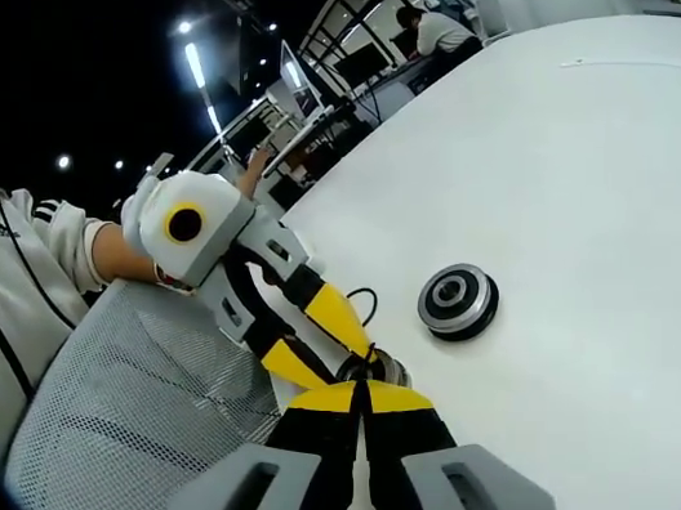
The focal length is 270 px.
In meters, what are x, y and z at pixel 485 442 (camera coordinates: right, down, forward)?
(0.060, 0.079, 0.083)

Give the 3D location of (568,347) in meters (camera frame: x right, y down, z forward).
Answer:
(0.099, 0.041, 0.083)

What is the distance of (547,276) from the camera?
0.113 meters

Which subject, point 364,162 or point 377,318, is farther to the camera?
point 364,162

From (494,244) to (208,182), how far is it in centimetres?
18.5

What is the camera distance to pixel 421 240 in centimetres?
21.3

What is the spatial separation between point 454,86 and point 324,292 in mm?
589

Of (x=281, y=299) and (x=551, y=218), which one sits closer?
(x=551, y=218)

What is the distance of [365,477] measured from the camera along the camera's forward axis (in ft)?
0.341

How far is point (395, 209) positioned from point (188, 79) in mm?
4172

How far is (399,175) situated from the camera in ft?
1.091

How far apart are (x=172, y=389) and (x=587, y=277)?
0.984 ft

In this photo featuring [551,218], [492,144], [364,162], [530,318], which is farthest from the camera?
[364,162]

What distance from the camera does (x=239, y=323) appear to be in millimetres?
163

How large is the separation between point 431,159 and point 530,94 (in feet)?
0.576

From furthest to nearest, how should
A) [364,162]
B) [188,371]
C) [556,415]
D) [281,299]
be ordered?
1. [364,162]
2. [281,299]
3. [188,371]
4. [556,415]

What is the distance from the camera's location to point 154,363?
7.52 inches

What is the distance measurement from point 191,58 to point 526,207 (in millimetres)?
3227

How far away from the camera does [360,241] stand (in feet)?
0.921

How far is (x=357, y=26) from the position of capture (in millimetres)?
3252

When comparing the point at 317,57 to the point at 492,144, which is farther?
the point at 317,57

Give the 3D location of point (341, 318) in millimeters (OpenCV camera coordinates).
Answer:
(0, 33, 140)

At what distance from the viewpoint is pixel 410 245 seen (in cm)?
21.8
